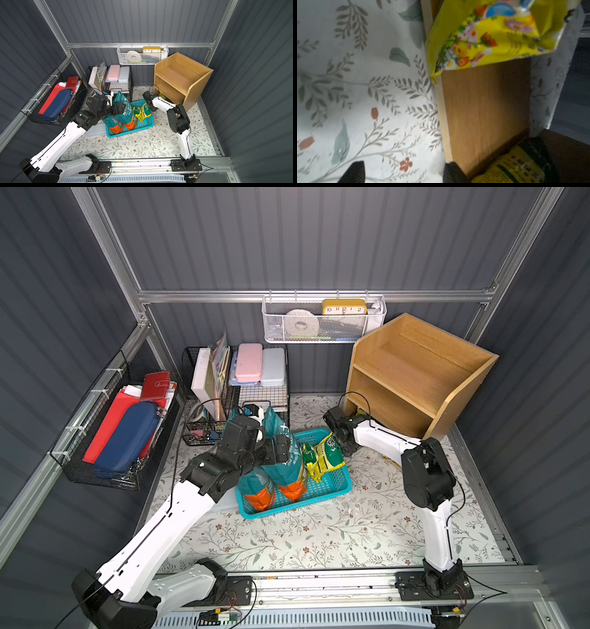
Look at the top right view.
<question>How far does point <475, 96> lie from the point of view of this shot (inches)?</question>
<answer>7.2</answer>
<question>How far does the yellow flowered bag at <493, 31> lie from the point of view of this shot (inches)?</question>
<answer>4.1</answer>
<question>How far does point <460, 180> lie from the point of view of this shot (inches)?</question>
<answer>3.3</answer>
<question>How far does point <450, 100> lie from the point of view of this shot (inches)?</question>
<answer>6.3</answer>
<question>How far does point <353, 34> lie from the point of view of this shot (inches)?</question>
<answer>4.1</answer>
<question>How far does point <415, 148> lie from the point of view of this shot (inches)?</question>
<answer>6.7</answer>
